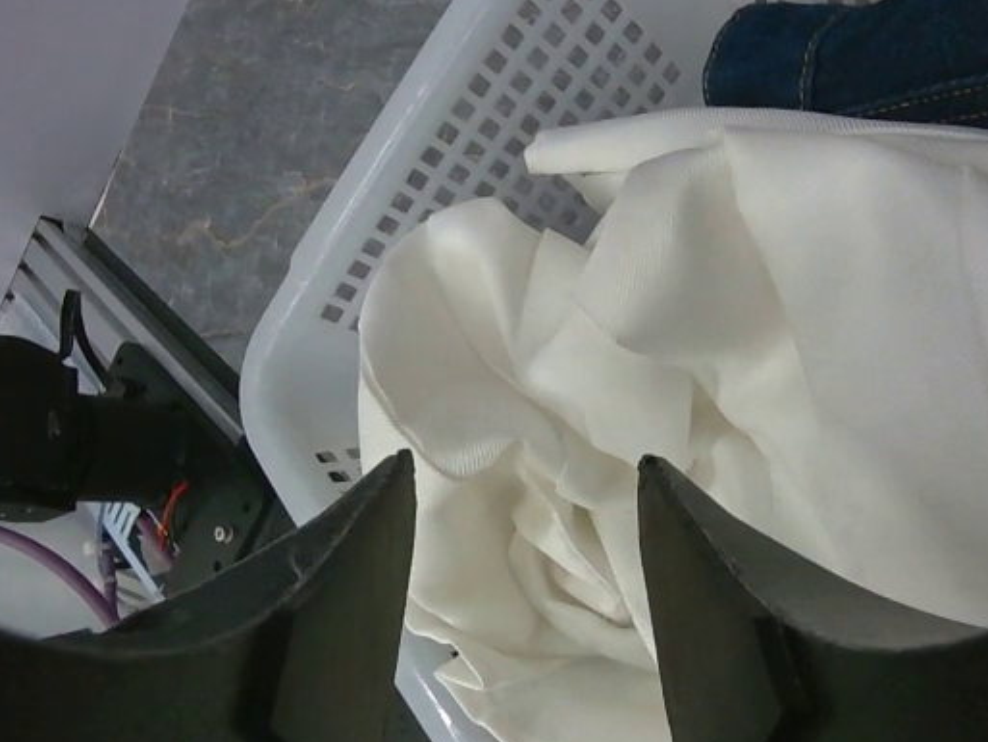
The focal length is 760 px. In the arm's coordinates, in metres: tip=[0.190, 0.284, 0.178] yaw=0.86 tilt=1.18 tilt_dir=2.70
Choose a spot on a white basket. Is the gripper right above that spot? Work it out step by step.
White basket: at (588, 14)
Where the gripper would land: (766, 508)
Gap right in the picture ≈ -0.031 m
Gap up in the picture ≈ 0.180 m
Picture right, in the arm's axes = (cos(yaw), sin(yaw)) = (cos(0.86), sin(0.86)) = (0.652, 0.758)
Picture up, in the arm's axes = (-sin(yaw), cos(yaw)) = (-0.758, 0.652)
Move = gap right * picture right + gap up * picture up = -0.031 * (0.652, 0.758) + 0.180 * (-0.758, 0.652) = (-0.157, 0.094) m
Target = tip + move = (0.190, 0.284) + (-0.157, 0.094) = (0.033, 0.378) m
Length of the move = sqrt((-0.157)^2 + 0.094^2) = 0.183 m
Lined up (within 0.02 m)? 0.183 >= 0.02, so no
